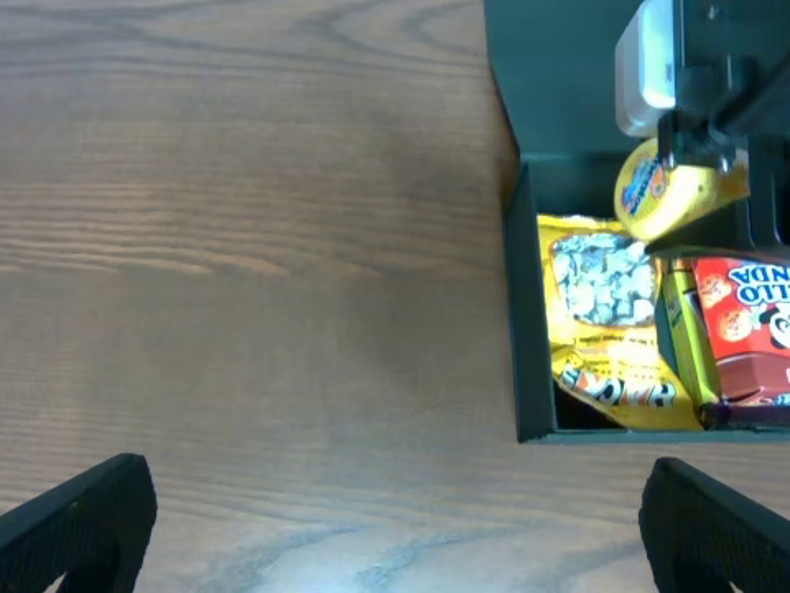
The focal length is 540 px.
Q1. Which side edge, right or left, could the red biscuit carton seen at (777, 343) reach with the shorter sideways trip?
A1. right

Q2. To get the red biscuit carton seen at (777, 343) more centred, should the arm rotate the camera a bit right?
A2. yes

